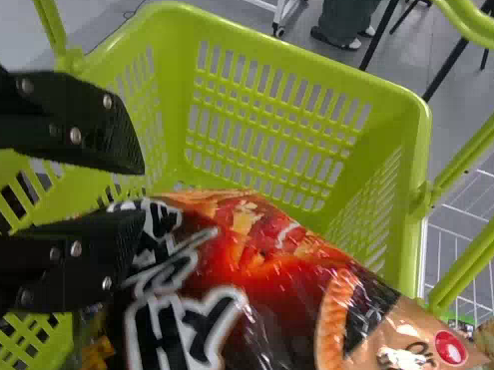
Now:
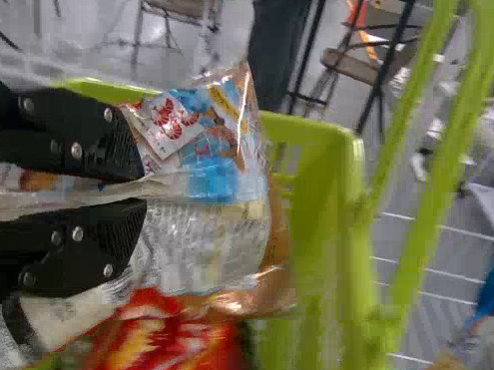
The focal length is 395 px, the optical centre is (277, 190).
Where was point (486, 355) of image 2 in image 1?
out of view
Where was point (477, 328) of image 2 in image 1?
out of view
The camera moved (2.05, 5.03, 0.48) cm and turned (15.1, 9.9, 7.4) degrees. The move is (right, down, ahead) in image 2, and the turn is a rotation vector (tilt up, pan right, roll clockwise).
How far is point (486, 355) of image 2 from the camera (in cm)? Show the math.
In image 1: out of view, so can't triangulate
Estimated depth ≈ 35.6 cm
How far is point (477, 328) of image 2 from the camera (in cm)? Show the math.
In image 1: out of view, so can't triangulate
Estimated depth ≈ 37.9 cm
